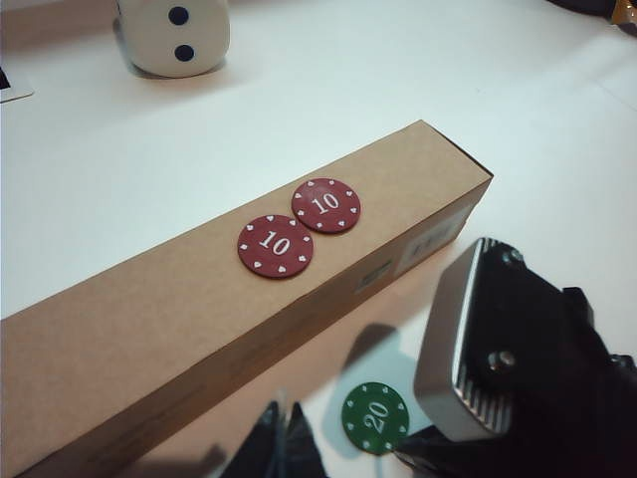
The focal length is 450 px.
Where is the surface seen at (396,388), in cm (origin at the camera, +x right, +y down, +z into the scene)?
(4.1, 8.8, 26.7)

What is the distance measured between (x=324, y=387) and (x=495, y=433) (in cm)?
13.1

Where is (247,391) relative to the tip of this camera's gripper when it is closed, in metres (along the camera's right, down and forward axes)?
(-0.035, 0.047, 0.158)

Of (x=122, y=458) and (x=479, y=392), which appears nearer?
(x=479, y=392)

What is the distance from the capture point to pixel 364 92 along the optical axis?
0.424 meters

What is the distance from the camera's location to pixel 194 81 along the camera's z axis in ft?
1.299

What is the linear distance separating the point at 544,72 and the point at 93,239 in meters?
0.470

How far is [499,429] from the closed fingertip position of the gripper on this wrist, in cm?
8.4

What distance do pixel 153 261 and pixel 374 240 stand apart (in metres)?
0.112

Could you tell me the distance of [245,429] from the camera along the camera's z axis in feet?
0.794

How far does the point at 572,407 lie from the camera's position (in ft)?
0.524

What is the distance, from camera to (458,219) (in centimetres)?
30.2

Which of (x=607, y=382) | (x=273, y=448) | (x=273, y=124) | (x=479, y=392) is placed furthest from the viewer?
(x=273, y=124)

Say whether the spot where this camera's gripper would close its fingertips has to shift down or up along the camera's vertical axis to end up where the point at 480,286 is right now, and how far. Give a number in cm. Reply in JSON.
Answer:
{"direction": "up", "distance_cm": 2.3}

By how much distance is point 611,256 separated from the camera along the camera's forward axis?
35.3 centimetres

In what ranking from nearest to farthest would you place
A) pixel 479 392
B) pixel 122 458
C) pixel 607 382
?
pixel 479 392 → pixel 607 382 → pixel 122 458

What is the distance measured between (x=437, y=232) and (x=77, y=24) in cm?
37.8

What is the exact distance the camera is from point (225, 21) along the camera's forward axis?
1.228ft

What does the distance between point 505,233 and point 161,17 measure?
312 millimetres

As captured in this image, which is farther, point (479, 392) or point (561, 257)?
point (561, 257)

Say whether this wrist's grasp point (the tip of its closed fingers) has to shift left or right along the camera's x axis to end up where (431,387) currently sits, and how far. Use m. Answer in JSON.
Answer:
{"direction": "right", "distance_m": 0.045}

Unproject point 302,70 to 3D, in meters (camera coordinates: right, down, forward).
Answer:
(-0.024, -0.160, 0.428)

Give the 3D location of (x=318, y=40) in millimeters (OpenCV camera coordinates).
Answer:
(-9, -203, 460)

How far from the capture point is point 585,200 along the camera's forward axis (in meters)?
0.384

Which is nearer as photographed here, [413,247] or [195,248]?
[195,248]

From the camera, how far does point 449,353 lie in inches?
5.82

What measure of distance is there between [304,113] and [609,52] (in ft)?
1.319
